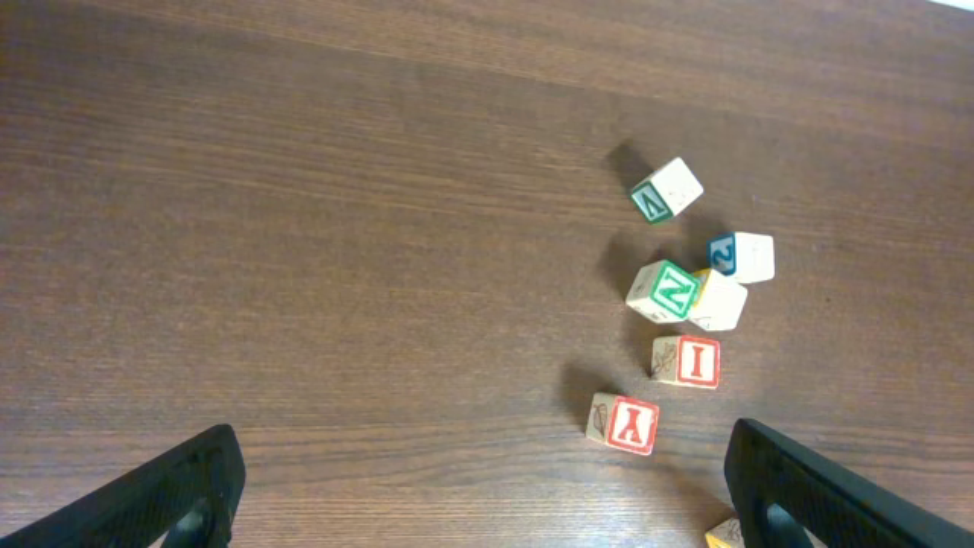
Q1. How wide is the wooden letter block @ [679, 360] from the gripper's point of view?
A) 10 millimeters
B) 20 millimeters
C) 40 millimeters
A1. C)

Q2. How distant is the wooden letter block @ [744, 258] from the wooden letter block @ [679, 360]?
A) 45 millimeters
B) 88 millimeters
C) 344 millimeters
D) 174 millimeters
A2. B)

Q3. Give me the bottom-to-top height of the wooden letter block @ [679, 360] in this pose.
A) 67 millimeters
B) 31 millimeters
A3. B)

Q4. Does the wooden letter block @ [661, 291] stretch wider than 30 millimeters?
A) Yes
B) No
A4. A)

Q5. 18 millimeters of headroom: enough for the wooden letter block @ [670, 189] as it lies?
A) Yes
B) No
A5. B)

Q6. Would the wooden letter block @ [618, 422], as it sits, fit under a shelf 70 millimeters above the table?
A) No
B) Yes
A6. B)

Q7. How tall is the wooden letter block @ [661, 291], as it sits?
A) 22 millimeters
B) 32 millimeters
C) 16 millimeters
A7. B)

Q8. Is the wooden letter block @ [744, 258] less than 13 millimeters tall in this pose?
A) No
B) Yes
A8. A)

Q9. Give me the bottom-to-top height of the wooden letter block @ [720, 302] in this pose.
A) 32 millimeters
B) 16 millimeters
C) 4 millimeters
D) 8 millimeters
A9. A)

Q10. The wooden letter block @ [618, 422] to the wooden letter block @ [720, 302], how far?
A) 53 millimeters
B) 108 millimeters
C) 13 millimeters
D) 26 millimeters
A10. B)

